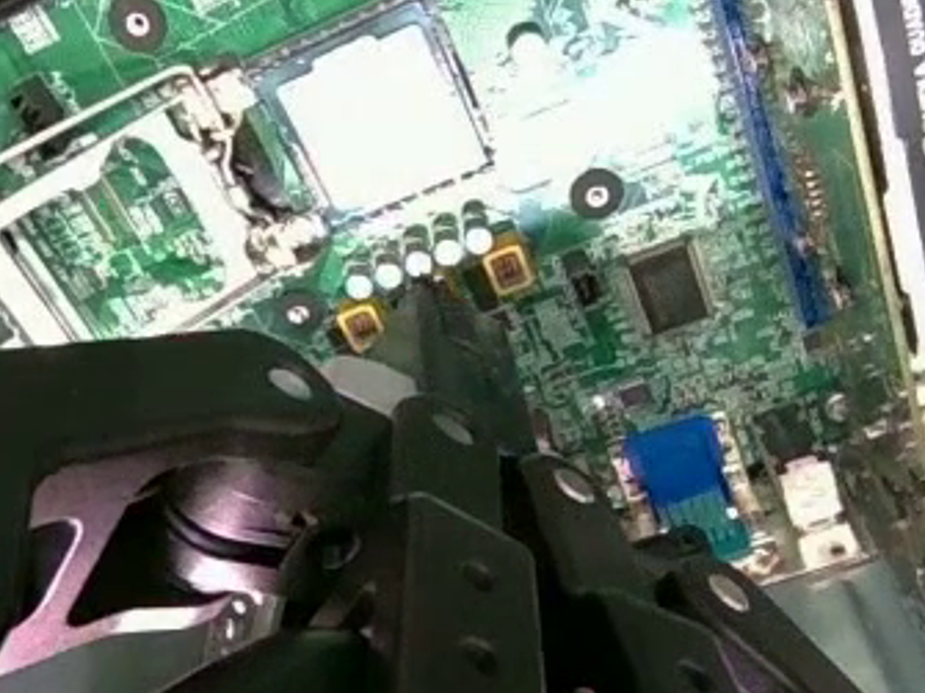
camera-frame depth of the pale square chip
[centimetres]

23.2 centimeters

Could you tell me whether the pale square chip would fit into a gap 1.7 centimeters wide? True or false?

False

